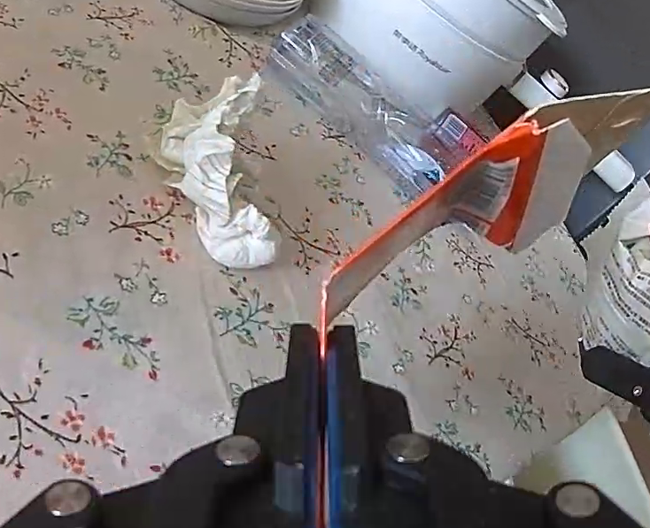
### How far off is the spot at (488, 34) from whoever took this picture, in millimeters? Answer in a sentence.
The range from the camera to the spot at (488, 34) is 447 millimetres.

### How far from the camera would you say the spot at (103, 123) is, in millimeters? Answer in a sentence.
In camera coordinates, the spot at (103, 123) has a depth of 317 millimetres.

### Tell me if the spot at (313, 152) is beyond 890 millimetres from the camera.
no

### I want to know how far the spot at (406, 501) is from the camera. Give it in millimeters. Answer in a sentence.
From where the picture was taken, the spot at (406, 501) is about 78 millimetres away.

